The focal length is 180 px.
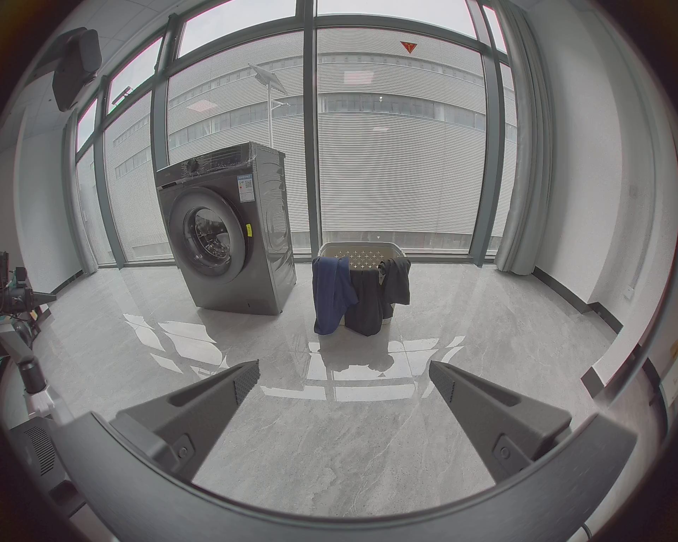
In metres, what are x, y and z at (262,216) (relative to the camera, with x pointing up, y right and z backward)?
(0.230, -0.328, -0.731)

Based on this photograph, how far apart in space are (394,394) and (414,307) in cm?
55.2

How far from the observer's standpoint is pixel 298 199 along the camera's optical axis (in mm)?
1407

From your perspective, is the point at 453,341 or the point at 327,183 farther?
the point at 327,183

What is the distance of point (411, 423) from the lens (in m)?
0.46

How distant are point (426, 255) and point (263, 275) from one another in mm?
1388

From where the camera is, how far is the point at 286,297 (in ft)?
3.51

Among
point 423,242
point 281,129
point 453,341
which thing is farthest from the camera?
point 423,242

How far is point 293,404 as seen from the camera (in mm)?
543

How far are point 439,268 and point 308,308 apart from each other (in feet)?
3.75

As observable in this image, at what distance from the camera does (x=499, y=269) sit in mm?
1417

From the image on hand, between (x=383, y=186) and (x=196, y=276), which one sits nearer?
(x=196, y=276)

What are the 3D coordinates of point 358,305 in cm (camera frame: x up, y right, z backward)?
(-14.6, 8.2, -77.2)

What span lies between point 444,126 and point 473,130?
0.29 meters

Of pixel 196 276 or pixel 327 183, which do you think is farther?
pixel 327 183

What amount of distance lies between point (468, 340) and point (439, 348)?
18.0cm

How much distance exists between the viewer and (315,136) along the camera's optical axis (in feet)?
3.63

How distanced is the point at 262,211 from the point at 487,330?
125.6cm

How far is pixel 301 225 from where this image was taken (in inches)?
59.45

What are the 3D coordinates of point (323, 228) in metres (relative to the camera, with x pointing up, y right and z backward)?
(0.357, -0.132, -1.539)

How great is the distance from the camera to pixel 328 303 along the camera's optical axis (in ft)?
2.36

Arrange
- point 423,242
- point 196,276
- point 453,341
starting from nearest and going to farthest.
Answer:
point 453,341 < point 196,276 < point 423,242

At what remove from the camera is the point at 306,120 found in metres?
1.02
